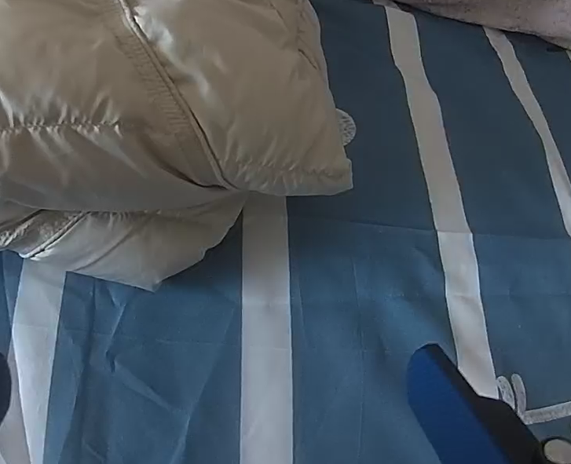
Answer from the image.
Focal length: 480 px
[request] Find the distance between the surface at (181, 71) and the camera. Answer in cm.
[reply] 19.2 cm
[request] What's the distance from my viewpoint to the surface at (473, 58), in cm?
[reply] 42.1 cm
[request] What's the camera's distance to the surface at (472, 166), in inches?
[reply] 13.9 in
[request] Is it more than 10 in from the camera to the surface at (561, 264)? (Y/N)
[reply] Y
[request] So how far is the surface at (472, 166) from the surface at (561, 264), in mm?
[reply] 104 mm
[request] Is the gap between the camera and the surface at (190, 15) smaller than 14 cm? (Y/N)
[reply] N
